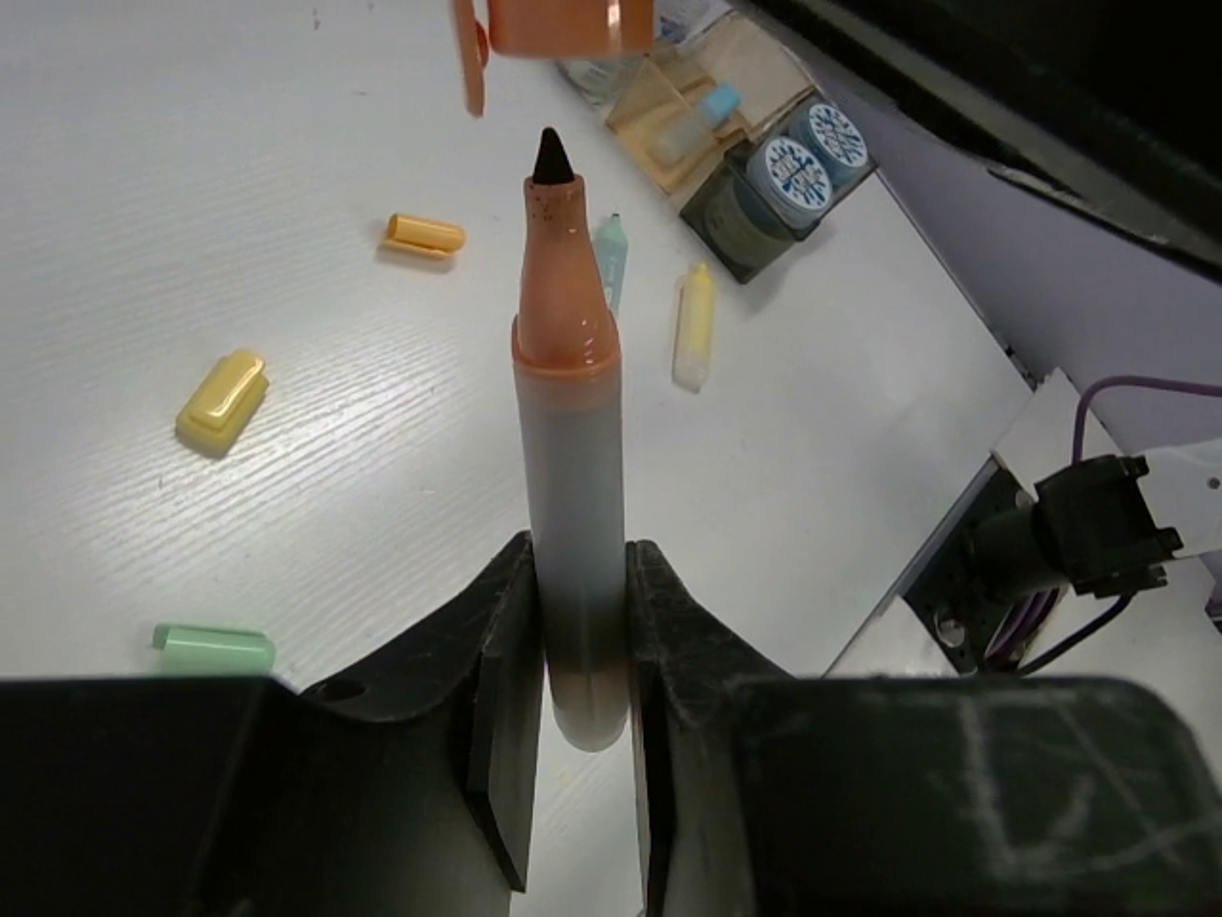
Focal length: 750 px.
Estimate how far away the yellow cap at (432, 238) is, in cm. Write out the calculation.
Physical size ≈ 4.1 cm
Edges: (388, 228), (462, 245)
Apparent size = √((462 - 388)² + (245 - 228)²) = 76 px
Distance from the camera = focal length · physical size / apparent size = 750 · 4.1 / 76 = 40.5 cm
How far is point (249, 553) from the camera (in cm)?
32.1
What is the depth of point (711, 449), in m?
0.479
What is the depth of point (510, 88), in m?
0.505
